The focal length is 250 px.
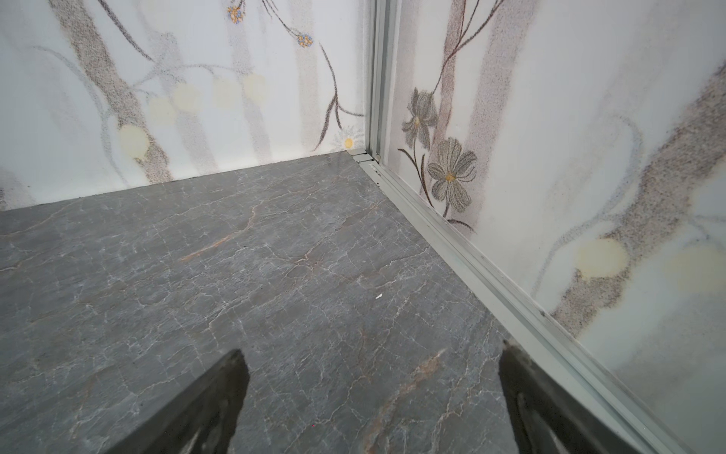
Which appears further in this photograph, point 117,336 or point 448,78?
point 448,78

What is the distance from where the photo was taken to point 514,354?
0.288 feet

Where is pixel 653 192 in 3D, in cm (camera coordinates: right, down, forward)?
(22.5, -1.9, 20.5)

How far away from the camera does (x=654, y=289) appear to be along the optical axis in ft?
0.71

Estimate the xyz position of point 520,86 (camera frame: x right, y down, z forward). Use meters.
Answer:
(0.158, -0.131, 0.274)

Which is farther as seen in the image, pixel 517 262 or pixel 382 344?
pixel 517 262

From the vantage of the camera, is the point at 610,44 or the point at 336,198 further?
the point at 336,198

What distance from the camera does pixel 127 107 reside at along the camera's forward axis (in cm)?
35.9

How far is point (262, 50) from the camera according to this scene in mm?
400

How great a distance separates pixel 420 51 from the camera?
0.39 m

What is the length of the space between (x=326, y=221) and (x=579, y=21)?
313 millimetres

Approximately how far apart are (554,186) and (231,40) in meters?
0.47

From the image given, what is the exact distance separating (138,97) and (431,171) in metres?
0.44

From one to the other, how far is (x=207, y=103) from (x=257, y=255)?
0.871 feet

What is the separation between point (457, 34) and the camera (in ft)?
1.07

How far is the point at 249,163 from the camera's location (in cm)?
47.1

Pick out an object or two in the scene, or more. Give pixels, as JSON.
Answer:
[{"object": "metal rail", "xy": [472, 268]}]

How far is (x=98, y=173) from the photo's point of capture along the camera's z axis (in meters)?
0.38
